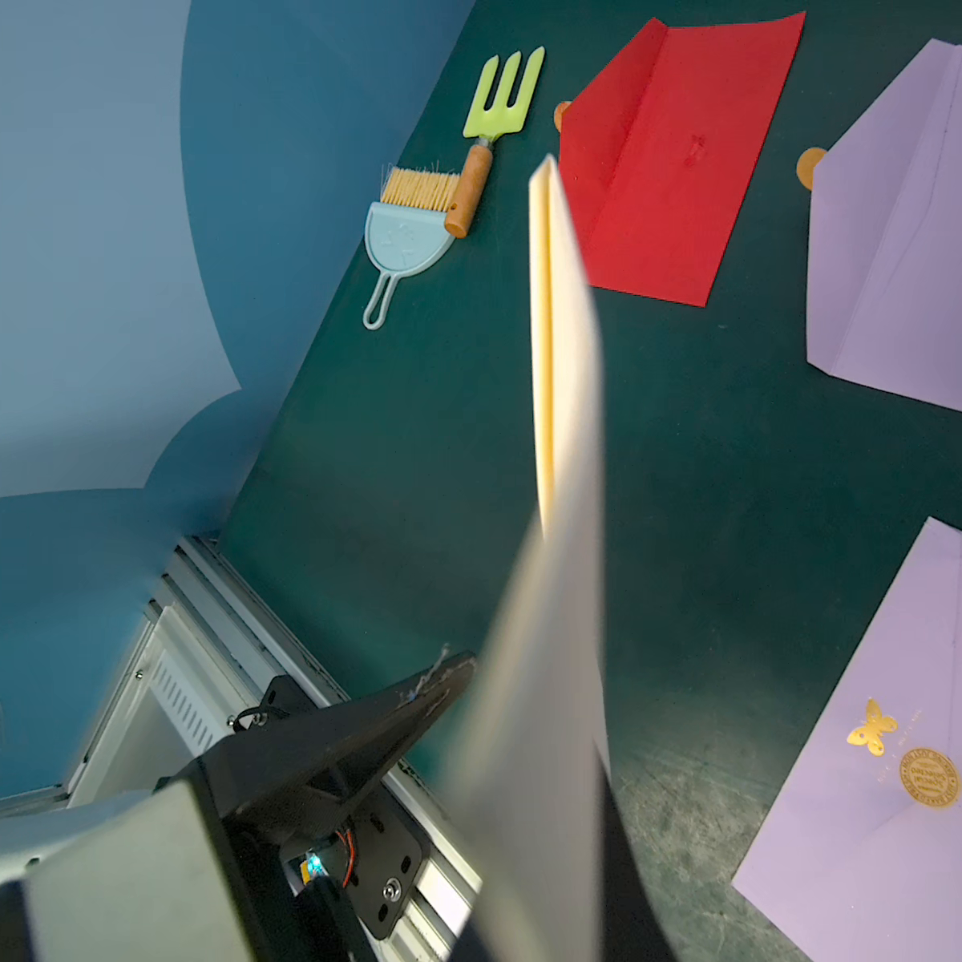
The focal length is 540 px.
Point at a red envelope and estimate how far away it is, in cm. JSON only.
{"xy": [665, 128], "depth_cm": 43.5}
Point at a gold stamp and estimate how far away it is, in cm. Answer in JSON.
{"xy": [927, 773], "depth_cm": 27.6}
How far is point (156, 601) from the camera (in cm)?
58.2
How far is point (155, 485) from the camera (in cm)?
54.1
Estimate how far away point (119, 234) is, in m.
0.45
